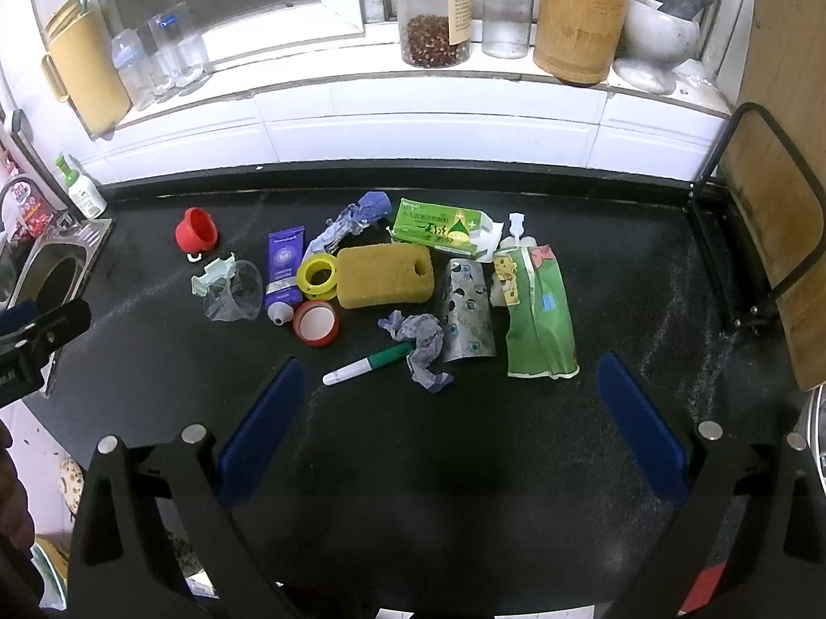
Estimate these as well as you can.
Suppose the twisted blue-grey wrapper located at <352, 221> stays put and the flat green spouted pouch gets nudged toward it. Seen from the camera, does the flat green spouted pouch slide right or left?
Left.
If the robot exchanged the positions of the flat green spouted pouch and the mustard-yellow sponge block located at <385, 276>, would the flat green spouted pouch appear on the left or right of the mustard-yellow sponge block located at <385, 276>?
Left.
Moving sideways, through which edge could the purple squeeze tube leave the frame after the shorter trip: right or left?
Left.
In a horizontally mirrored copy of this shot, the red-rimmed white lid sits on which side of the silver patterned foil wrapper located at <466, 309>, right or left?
Right.
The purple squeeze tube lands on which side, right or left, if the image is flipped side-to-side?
Right.
